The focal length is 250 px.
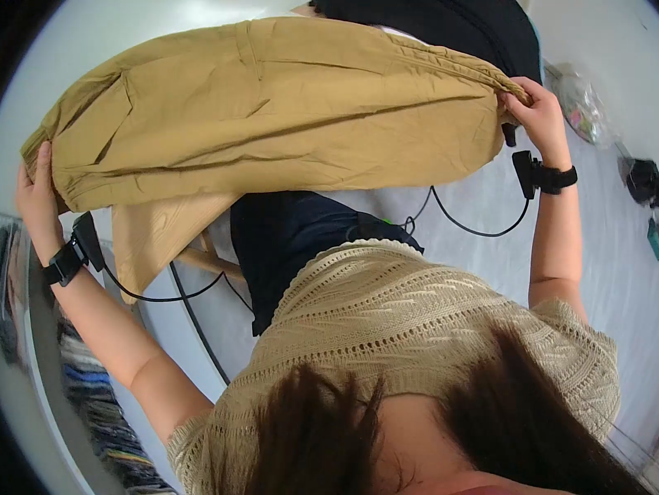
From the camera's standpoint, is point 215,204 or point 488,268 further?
point 488,268

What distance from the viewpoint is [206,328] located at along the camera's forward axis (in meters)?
1.174

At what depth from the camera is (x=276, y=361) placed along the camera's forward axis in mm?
209

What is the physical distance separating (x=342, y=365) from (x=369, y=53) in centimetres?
27.3

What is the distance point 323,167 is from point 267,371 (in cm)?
22.3

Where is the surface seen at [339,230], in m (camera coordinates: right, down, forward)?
(0.019, -0.033, 0.482)

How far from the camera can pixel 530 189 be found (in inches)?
10.91

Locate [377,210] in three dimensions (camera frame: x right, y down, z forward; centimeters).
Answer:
(20.2, -15.9, 106.2)

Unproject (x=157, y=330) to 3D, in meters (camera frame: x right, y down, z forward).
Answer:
(-1.042, 0.473, 1.195)

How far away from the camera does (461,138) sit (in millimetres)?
292

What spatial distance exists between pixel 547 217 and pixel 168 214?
65.4cm

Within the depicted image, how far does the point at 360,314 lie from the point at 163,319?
1365 millimetres

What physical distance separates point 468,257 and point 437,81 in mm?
908

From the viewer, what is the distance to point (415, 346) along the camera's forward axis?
0.181 metres

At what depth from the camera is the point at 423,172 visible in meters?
0.343

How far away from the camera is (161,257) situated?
424mm

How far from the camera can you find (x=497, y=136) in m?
0.280

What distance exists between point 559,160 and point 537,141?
37 millimetres

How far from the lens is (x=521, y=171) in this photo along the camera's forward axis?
0.904 ft
